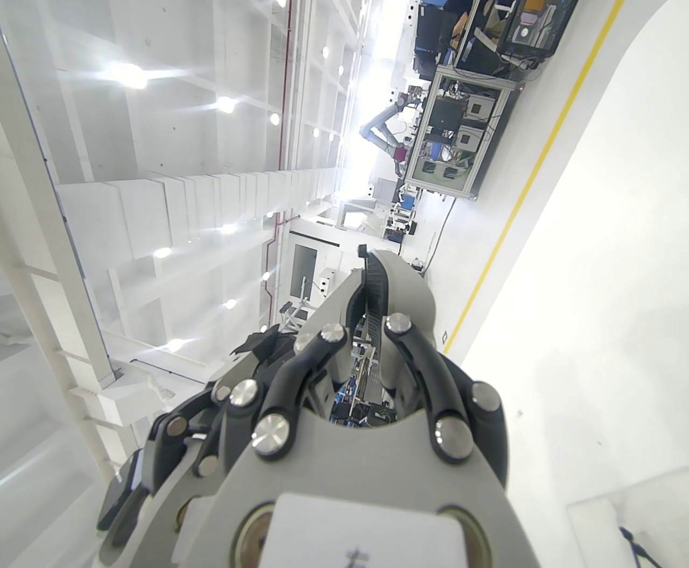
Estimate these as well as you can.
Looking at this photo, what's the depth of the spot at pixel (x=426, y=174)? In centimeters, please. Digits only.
303.5
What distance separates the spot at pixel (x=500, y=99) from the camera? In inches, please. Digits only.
100.0
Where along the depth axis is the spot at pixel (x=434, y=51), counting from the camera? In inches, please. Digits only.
102.4
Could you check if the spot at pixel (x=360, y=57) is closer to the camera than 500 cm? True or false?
false
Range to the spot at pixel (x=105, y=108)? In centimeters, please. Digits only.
356.2
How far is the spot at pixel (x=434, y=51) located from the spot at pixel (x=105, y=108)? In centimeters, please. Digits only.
470.8
